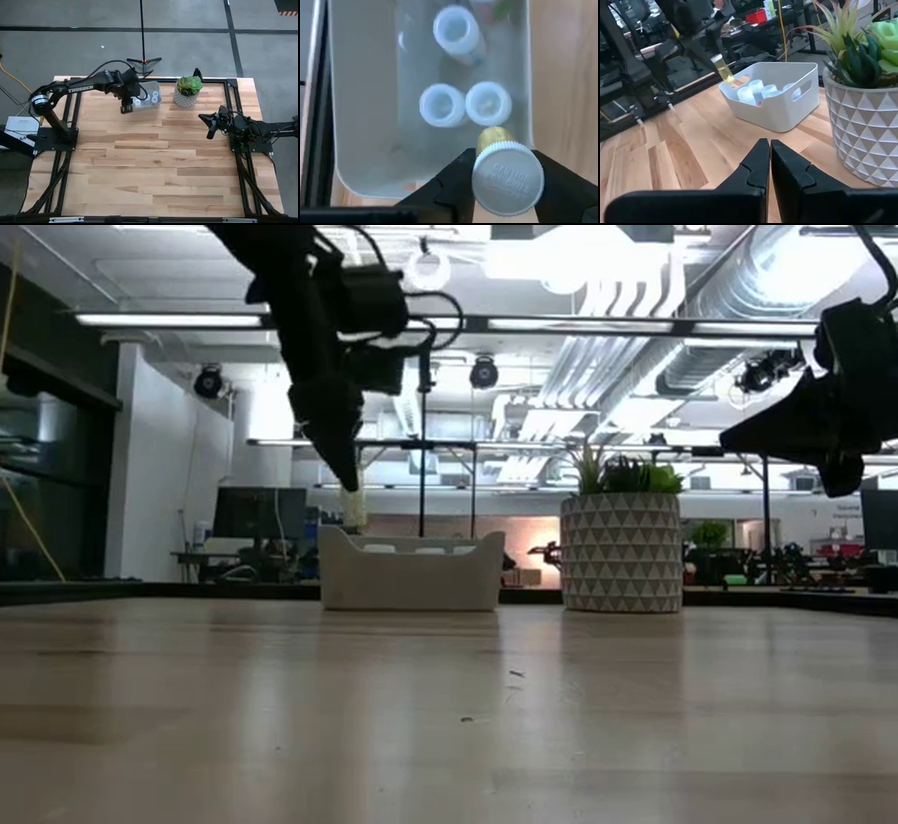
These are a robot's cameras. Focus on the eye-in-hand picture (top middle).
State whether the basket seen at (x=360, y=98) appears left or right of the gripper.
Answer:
left
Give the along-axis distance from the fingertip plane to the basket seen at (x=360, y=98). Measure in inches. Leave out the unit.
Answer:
3.3
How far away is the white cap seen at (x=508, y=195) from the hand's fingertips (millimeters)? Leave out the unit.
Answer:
32
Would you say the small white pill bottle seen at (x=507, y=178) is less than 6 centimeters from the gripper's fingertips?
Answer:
yes
